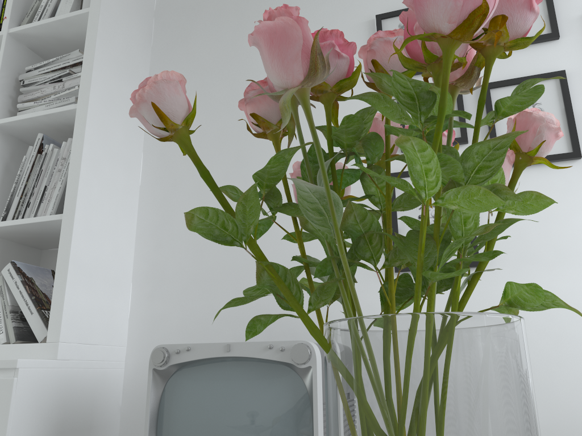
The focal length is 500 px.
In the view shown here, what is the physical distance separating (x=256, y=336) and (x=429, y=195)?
1285 mm

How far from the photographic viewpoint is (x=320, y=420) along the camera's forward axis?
1.06m

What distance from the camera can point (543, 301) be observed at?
1.45 ft

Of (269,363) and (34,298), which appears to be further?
(34,298)

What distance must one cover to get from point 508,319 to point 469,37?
0.20m

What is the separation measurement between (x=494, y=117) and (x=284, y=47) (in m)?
0.20

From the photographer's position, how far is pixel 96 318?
1.55m

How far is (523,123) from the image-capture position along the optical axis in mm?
517

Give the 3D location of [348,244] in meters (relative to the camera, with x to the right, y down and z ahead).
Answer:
(0.06, 0.03, 0.55)

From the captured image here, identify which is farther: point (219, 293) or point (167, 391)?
point (219, 293)

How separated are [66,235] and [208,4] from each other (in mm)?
1077

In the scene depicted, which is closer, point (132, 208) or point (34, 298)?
point (34, 298)

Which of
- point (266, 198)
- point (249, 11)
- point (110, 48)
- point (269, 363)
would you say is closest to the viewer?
point (266, 198)

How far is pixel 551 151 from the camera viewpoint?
1415 mm

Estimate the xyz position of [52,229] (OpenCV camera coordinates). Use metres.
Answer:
(-0.78, 0.04, 1.64)

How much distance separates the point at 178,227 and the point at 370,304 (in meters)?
0.72

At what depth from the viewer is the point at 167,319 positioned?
166 centimetres

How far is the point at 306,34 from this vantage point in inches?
14.1

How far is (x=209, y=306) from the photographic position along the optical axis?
1623 mm

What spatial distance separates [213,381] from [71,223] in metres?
0.69

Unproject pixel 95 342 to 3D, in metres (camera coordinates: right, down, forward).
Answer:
(-0.60, 0.38, 1.54)

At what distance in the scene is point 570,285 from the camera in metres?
1.32

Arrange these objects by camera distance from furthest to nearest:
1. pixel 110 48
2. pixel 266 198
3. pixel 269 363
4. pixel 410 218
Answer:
pixel 110 48 → pixel 269 363 → pixel 266 198 → pixel 410 218
